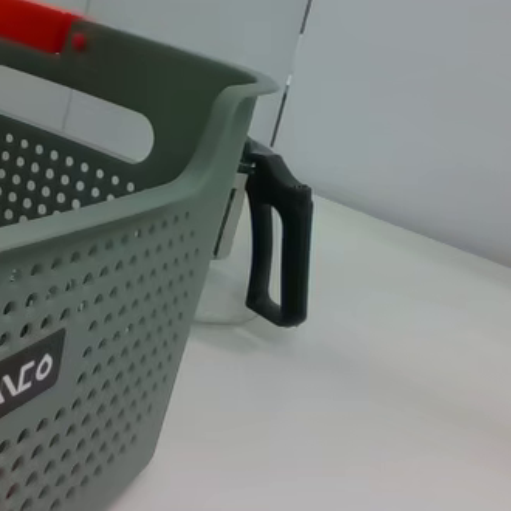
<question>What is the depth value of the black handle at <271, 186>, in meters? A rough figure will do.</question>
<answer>Roughly 0.60 meters.</answer>
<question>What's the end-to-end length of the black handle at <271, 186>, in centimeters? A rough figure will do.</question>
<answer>About 11 centimeters, I think.</answer>
